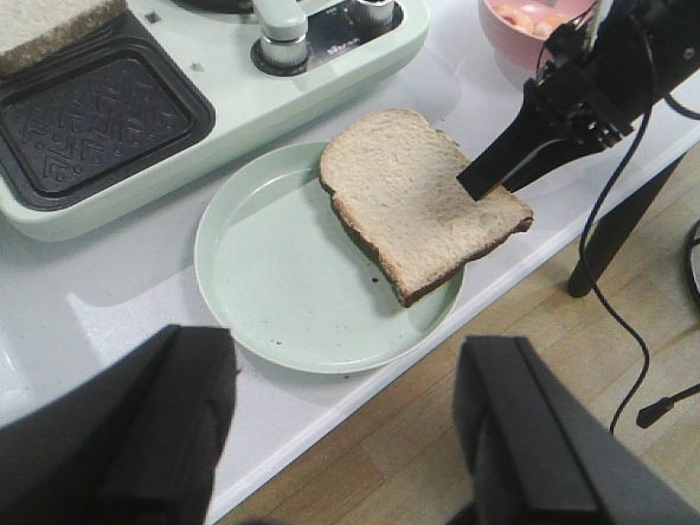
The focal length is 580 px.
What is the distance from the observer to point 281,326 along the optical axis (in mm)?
384

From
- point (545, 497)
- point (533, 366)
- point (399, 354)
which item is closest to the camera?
point (545, 497)

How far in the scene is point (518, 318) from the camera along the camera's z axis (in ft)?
4.138

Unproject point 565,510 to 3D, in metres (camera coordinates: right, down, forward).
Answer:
(0.026, 0.030, 0.072)

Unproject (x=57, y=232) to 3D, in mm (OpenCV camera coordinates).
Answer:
(-183, -19, 366)

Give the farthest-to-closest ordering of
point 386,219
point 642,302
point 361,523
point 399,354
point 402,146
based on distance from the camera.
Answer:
point 642,302 > point 361,523 > point 402,146 > point 386,219 > point 399,354

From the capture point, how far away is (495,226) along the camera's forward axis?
38.4 cm

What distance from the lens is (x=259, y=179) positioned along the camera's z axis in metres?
0.434

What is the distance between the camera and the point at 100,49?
43.0cm

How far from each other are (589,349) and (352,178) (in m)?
1.000

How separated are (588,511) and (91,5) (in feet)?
1.551

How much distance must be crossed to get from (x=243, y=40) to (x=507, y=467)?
421 millimetres

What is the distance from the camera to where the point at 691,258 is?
1.321 meters

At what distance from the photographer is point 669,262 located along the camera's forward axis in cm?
135.4

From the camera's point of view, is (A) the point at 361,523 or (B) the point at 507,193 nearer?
(B) the point at 507,193

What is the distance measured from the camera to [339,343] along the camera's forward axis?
37.9 cm

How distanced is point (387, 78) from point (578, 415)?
16.68 inches

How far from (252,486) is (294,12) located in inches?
12.15

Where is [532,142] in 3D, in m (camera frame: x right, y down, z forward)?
(0.109, -0.071, 0.345)

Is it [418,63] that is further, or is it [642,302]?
[642,302]

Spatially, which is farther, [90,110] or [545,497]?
[90,110]

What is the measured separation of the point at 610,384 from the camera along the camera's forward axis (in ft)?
3.942
